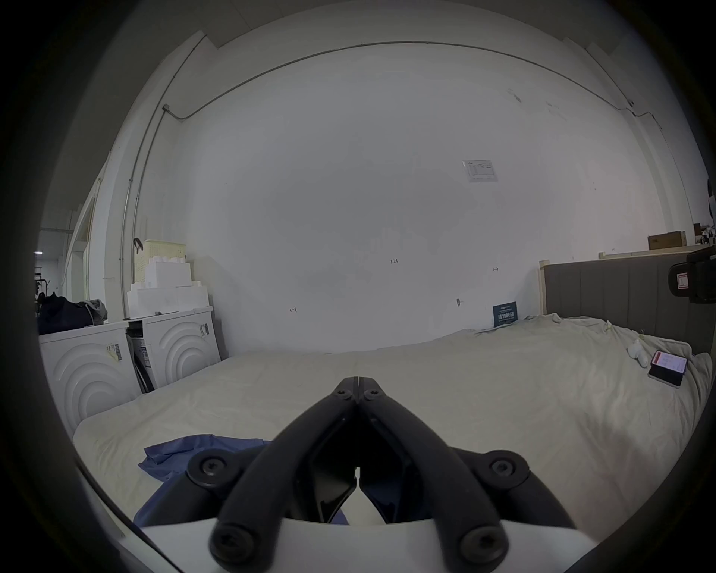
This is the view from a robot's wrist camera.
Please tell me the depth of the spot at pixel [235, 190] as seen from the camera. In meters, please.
1.31 metres
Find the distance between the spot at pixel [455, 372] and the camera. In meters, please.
0.64 metres
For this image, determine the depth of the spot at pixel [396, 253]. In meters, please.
1.17 metres
